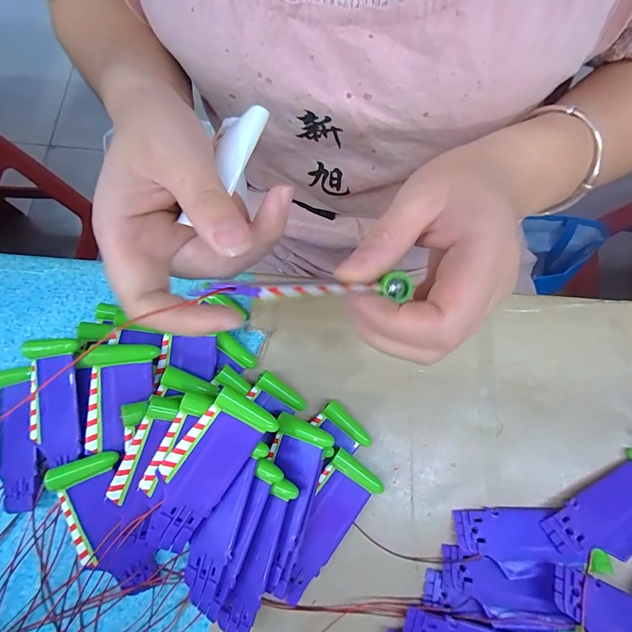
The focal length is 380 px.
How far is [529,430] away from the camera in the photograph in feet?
0.856

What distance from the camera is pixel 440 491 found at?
24.9 centimetres

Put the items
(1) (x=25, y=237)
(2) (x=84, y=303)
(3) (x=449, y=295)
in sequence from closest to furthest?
(3) (x=449, y=295)
(2) (x=84, y=303)
(1) (x=25, y=237)

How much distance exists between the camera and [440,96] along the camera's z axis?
0.191 m

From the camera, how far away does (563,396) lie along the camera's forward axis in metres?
0.266

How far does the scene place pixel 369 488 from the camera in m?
0.239

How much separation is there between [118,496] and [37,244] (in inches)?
44.43

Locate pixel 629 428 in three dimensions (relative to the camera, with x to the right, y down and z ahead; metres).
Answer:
(0.220, 0.079, 0.264)

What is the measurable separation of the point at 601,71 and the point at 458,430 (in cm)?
25.2

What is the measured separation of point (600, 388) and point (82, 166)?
137.3cm

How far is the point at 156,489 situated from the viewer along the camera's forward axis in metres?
0.213

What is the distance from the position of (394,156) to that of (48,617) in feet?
1.131

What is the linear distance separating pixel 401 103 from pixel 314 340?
6.23 inches

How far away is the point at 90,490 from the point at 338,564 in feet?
0.503

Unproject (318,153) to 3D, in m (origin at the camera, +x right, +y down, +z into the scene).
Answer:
(0.002, -0.110, 0.257)

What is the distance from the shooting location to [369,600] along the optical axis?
0.228 m

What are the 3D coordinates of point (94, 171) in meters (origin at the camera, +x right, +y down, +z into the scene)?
(-0.686, -0.447, 1.169)

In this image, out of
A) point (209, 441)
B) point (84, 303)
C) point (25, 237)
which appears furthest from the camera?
point (25, 237)

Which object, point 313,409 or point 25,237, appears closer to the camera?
point 313,409

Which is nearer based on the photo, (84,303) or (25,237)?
(84,303)

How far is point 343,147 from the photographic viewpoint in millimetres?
245

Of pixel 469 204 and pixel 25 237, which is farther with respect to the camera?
pixel 25 237

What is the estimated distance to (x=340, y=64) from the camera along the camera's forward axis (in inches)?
7.68
